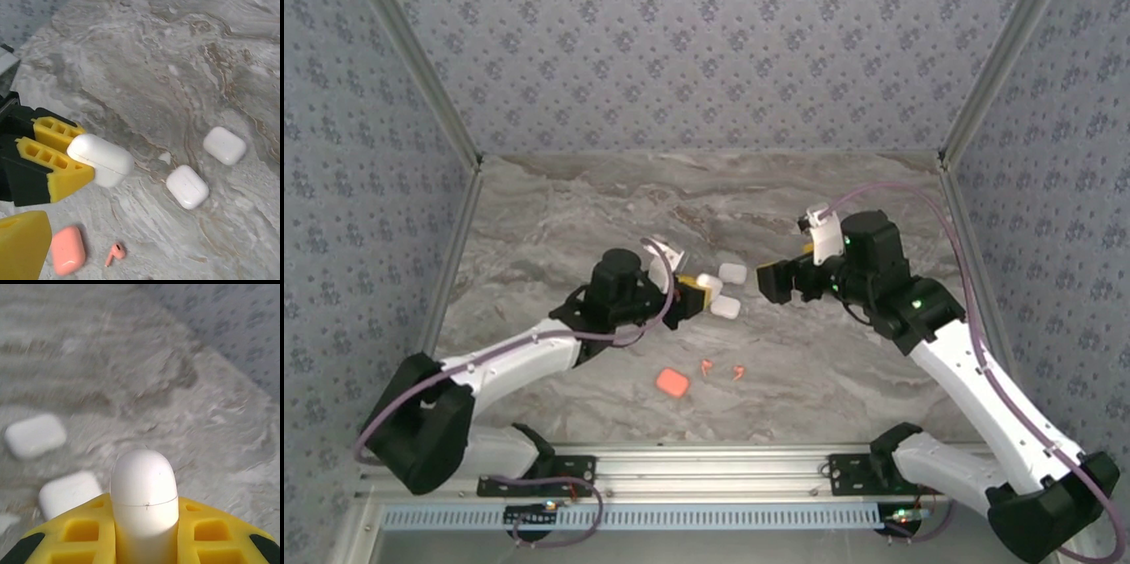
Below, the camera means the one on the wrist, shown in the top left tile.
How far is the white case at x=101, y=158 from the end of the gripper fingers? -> About 137 millimeters
